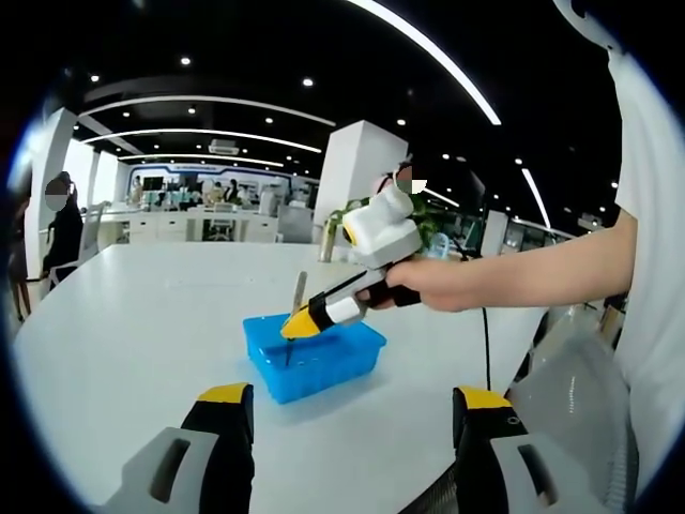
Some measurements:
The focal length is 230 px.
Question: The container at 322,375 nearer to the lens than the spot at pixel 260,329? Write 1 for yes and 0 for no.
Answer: 1

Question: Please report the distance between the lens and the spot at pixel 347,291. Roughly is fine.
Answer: ~23 centimeters

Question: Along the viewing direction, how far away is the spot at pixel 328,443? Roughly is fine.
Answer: ~18 centimeters

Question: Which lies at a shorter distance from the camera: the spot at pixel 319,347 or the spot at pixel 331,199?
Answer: the spot at pixel 319,347

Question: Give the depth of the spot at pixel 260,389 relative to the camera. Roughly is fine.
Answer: ~24 centimeters

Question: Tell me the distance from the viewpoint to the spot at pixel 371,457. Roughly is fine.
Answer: ~17 centimeters

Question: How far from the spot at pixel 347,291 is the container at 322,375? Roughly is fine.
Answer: ~10 centimeters

